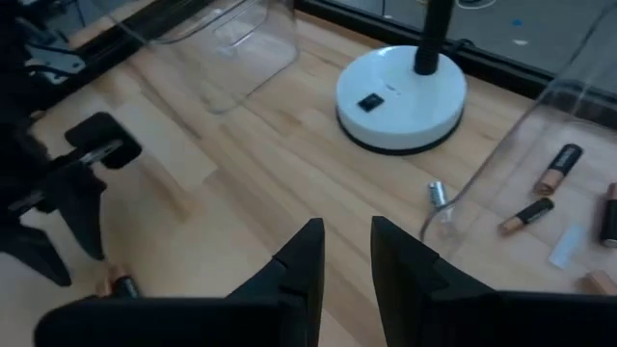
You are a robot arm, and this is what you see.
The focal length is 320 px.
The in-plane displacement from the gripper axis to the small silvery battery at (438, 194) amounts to 9 cm to the right and 5 cm down.
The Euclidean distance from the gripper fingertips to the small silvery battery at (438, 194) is 18 cm.
